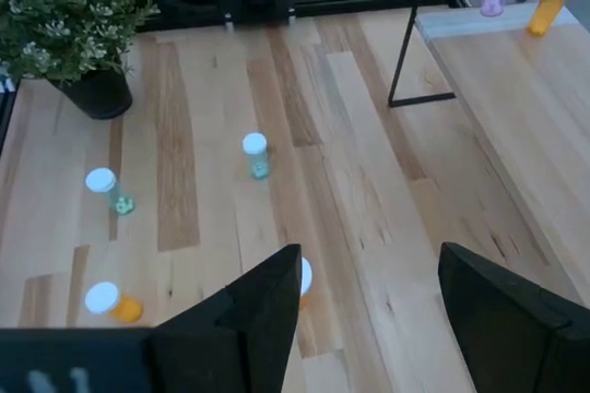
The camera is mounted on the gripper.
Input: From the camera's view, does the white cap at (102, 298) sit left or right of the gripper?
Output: left
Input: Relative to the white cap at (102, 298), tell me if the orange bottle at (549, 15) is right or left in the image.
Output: right
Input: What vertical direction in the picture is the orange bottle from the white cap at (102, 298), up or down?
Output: up
